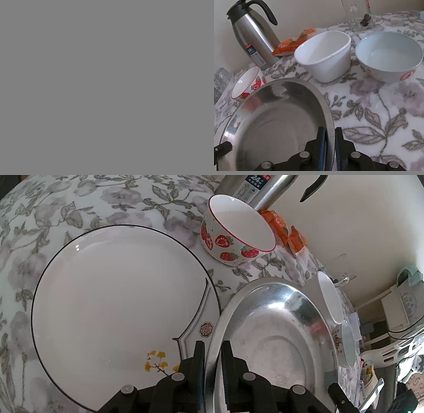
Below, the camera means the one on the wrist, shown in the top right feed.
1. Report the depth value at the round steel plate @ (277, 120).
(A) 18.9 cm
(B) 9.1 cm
(A) 18.9 cm
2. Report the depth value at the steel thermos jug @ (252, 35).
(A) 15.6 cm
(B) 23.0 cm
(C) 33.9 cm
(C) 33.9 cm
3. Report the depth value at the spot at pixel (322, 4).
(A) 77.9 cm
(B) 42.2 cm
(B) 42.2 cm
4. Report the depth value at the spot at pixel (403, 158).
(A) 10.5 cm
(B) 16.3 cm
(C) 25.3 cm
(A) 10.5 cm
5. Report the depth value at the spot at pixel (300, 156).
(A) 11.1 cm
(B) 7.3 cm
(B) 7.3 cm
